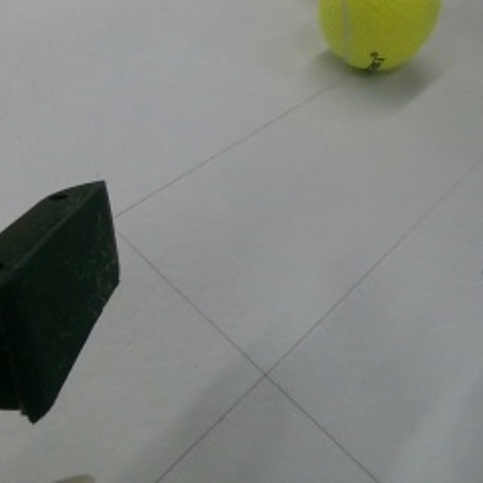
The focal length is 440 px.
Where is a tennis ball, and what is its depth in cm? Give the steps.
Position in the image: (375, 31)
Edge pixels: (325, 36), (427, 36)
Apparent size = 427 - 325 = 102 px
True size ~ 5.4 cm
Distance from the camera = focal length * true size / apparent size = 440 * 5.4 / 102 = 23.3 cm
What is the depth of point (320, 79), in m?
0.25
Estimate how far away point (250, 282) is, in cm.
15.8
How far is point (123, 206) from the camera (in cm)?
17.8
